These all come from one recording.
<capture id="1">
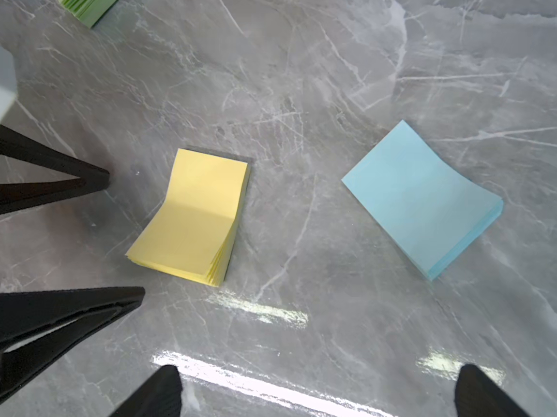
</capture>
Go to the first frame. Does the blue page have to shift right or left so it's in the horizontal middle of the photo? left
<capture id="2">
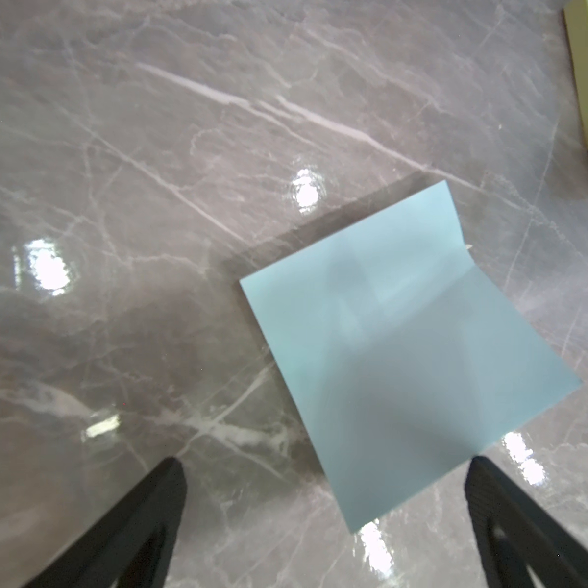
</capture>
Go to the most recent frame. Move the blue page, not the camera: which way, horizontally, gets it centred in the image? left
